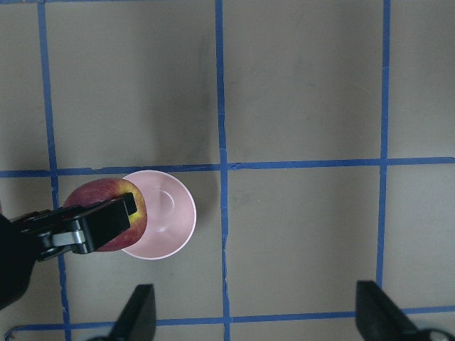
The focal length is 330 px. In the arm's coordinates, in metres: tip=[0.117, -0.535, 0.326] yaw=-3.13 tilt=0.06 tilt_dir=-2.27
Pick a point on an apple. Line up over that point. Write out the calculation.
Apple: at (106, 188)
Where the gripper would land: (230, 198)
Gap right in the picture: about -0.129 m
Gap up in the picture: about 0.034 m
Picture right, in the arm's axes = (cos(yaw), sin(yaw)) = (cos(-3.13), sin(-3.13)) = (-1.000, -0.012)
Picture up, in the arm's axes = (-sin(yaw), cos(yaw)) = (0.012, -1.000)
Move = gap right * picture right + gap up * picture up = -0.129 * (-1.000, -0.012) + 0.034 * (0.012, -1.000) = (0.129, -0.032) m
Target = tip + move = (0.117, -0.535) + (0.129, -0.032) = (0.246, -0.567) m
Distance to move = sqrt(0.129^2 + (-0.032)^2) = 0.133 m
Lined up before moving (within 0.02 m)? 0.133 >= 0.02, so no
